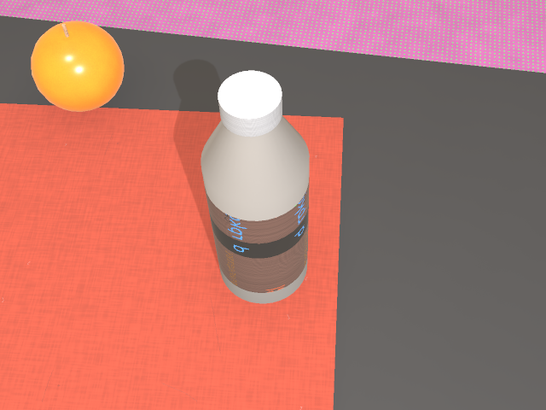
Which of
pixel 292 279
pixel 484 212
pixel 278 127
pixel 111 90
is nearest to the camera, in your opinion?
pixel 278 127

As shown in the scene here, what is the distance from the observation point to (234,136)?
356 mm

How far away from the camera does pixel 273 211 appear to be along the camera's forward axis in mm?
381

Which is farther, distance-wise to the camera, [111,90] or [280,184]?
[111,90]

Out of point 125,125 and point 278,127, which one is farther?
point 125,125

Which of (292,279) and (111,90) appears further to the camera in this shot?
(111,90)

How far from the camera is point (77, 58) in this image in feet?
1.680

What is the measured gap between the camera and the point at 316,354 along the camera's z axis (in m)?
0.448

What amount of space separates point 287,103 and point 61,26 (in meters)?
0.171

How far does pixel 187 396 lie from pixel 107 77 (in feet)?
0.759

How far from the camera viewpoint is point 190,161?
20.89 inches

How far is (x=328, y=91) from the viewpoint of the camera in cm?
56.6

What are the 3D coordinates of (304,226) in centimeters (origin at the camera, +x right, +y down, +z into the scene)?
(1.8, 1.2, 42.1)

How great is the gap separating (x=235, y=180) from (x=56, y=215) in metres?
0.192

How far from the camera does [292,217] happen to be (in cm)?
39.6

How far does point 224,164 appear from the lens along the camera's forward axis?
0.367 metres

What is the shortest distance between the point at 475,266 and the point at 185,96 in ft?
0.815

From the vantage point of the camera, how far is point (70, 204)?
0.513m

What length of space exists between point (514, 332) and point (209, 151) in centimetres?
22.1

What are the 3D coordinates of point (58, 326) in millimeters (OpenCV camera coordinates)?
(-134, 76, 463)

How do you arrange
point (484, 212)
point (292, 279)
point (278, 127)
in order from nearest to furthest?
1. point (278, 127)
2. point (292, 279)
3. point (484, 212)

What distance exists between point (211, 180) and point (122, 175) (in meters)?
0.166

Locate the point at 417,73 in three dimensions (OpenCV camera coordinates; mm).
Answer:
(111, -101, 573)
